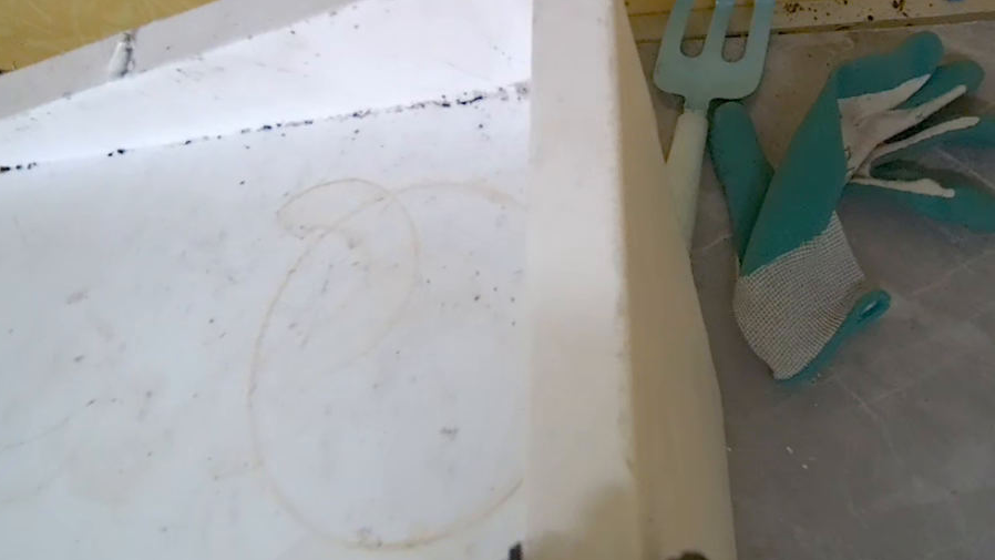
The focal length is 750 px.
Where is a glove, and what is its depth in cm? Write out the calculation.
Pixel: (808, 298)
Endpoints: (740, 260), (981, 70)
Apparent size = sqrt((981 - 740)^2 + (260 - 70)^2) = 307 px
True size ≈ 15.4 cm
Distance from the camera = focal length * true size / apparent size = 750 * 15.4 / 307 = 37.6 cm
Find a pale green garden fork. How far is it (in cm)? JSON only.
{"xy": [705, 77], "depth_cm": 43.4}
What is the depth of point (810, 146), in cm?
35.4
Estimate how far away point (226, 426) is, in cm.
15.2
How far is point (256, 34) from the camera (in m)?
0.169
